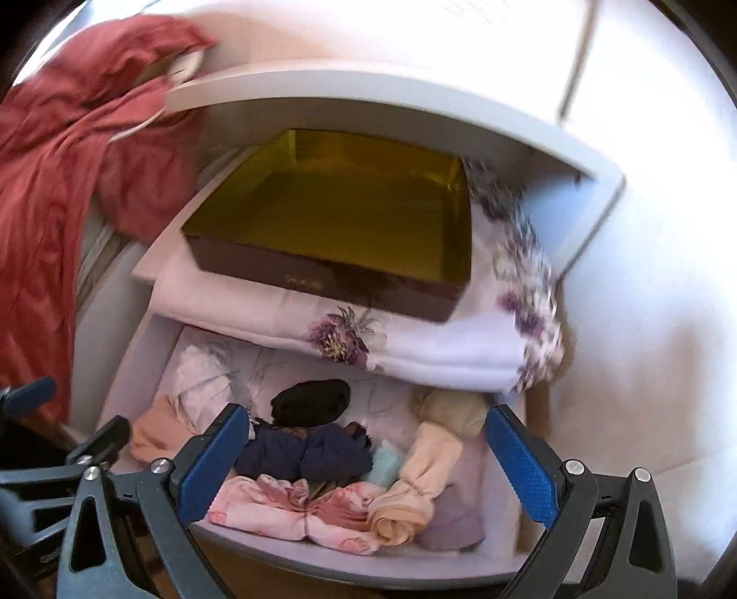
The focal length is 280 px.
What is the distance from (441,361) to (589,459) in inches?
8.85

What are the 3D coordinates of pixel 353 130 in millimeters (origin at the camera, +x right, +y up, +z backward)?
(-23, 354, -451)

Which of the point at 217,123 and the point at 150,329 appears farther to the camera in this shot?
the point at 217,123

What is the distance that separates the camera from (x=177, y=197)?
366 millimetres

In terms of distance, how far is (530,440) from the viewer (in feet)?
0.253

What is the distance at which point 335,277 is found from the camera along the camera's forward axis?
26.5cm

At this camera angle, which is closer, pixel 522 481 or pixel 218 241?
pixel 522 481

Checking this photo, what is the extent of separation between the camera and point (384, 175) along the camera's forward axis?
17.25 inches

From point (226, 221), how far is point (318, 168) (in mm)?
196

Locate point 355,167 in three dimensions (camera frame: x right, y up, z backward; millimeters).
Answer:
(-17, 258, -441)

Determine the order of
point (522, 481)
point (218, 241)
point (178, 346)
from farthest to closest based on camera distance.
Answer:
point (178, 346) > point (218, 241) > point (522, 481)

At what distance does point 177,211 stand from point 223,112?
245mm

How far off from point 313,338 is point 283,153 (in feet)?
1.123

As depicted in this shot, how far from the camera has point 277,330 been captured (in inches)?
10.99

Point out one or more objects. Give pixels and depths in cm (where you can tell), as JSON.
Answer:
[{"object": "black roll", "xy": [311, 401]}, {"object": "folded floral sheet", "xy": [415, 346], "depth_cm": 28.2}, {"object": "gold-lined empty box", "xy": [332, 221]}, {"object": "cream rolled stocking", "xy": [415, 484]}]

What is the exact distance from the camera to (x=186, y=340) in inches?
13.91

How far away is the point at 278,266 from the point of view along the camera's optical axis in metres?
0.266

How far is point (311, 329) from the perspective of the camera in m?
0.279
